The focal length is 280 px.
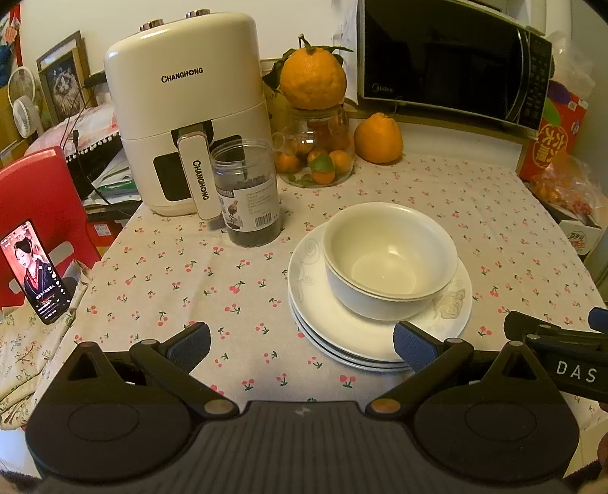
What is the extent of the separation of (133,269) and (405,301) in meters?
0.330

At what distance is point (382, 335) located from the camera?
0.223 m

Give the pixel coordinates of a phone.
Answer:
(34,272)

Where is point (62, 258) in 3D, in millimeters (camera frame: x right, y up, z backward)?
(-449, -2, -388)

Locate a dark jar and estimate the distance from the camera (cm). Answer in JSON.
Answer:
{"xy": [247, 194], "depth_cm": 29.7}

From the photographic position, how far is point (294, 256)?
262mm

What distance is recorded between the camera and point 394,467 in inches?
1.55

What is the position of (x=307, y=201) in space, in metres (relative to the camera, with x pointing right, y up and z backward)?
(0.010, 0.084, -0.414)

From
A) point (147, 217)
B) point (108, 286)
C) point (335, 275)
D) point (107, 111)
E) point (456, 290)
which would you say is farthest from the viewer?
point (107, 111)

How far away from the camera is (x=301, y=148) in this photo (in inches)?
16.96

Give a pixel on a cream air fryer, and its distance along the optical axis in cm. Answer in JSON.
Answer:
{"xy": [186, 114], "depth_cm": 30.2}

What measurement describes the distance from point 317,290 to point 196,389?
0.630ft

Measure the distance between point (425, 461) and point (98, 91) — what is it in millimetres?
1162

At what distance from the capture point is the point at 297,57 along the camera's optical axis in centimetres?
31.7

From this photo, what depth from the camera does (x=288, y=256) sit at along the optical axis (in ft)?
1.095

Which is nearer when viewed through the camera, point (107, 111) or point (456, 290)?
point (456, 290)

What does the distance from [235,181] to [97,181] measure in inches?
27.77

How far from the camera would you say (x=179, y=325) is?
0.880 ft

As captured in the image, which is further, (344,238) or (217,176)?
(217,176)

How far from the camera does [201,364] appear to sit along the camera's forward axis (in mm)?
236
